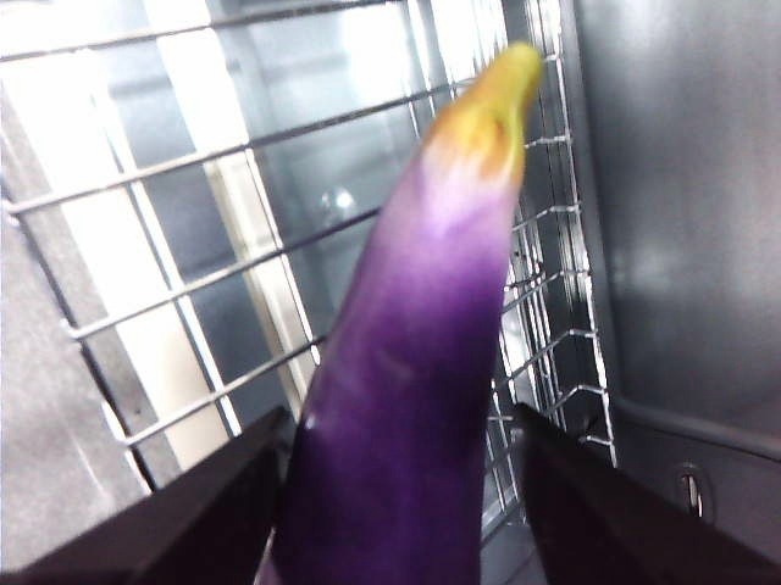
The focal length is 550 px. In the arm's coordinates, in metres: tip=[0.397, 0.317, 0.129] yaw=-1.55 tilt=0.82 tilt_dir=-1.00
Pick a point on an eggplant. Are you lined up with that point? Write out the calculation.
Eggplant: at (415, 366)
Where the gripper would land if lowered vertically: (404, 422)
Error right in the picture ≈ -0.012 m, after correcting for the viewing angle (in raw pixels, the point is right of the landing spot)
Error up in the picture ≈ 0.014 m
Picture right, in the arm's axes = (cos(yaw), sin(yaw)) = (cos(-1.55), sin(-1.55)) = (0.021, -1.000)
Picture up, in the arm's axes = (-sin(yaw), cos(yaw)) = (1.000, 0.021)
Move = error right * picture right + error up * picture up = -0.012 * (0.021, -1.000) + 0.014 * (1.000, 0.021) = (0.014, 0.012) m
Target = tip + move = (0.397, 0.317) + (0.014, 0.012) = (0.411, 0.329) m
Distance to move = sqrt(0.014^2 + 0.012^2) = 0.018 m
Lined up (within 0.02 m)? 0.018 < 0.02, so yes
